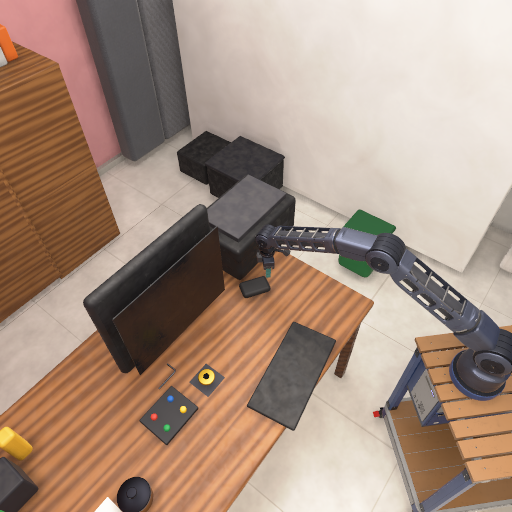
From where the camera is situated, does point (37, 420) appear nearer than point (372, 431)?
Yes

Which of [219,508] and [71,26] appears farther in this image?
[71,26]

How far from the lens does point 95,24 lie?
2.983m

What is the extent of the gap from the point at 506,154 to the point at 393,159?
2.178 feet

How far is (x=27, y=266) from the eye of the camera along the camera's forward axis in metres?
2.820

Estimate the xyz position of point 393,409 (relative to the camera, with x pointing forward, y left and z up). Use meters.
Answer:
(2.343, -0.723, -0.807)

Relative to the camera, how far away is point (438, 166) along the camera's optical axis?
269.5 centimetres

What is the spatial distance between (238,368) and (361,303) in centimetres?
65.1

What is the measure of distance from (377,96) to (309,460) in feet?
6.893

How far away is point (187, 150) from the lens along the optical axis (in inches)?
146.10

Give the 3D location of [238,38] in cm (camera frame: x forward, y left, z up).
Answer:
(302.9, 11.9, 148.0)

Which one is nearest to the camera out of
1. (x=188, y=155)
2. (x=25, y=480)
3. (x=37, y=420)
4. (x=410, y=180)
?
(x=25, y=480)

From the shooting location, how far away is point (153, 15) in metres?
3.302

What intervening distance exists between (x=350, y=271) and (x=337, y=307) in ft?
3.726

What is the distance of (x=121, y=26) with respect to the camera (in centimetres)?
312.9

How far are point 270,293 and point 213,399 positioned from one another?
0.569m

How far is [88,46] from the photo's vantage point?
324.0 centimetres

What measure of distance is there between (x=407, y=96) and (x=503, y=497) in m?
2.111

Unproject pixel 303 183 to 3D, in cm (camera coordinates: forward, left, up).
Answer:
(353.7, -37.7, 57.6)

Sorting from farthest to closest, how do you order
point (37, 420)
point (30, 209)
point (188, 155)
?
point (188, 155) → point (30, 209) → point (37, 420)

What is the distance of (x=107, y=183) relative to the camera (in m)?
3.791

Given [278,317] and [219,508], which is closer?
[219,508]

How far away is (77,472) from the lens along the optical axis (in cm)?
162.5
